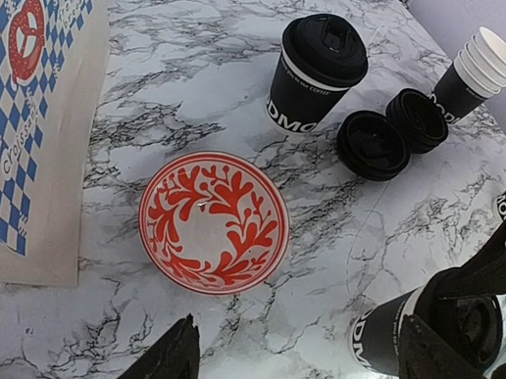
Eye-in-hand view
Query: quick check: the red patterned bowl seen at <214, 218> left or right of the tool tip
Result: left
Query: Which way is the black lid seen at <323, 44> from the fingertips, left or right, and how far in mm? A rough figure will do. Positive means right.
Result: +23
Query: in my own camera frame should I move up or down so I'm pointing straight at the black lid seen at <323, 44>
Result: up
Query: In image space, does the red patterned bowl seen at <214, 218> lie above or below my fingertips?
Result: above
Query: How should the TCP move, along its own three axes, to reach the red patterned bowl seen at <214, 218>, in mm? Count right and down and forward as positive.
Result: (-73, +74, +175)
